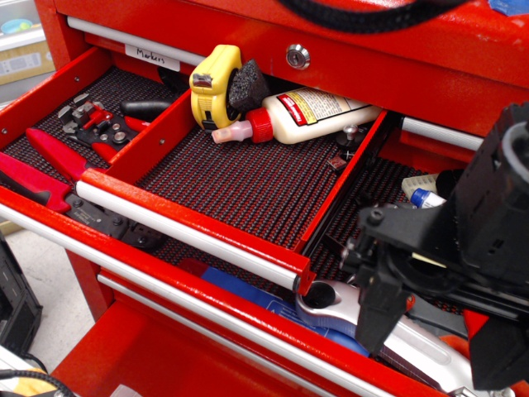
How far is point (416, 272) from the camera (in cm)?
19.3
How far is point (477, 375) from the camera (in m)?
0.219
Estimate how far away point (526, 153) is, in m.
0.149
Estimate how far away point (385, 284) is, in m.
0.184
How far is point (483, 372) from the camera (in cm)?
21.4
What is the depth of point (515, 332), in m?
0.200
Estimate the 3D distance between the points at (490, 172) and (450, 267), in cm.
3.6
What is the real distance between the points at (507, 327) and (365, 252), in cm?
7.3
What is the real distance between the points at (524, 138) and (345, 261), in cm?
7.6
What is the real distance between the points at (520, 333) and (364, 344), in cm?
6.0
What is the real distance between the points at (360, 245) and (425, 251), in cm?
2.4
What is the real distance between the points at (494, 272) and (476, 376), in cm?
7.3
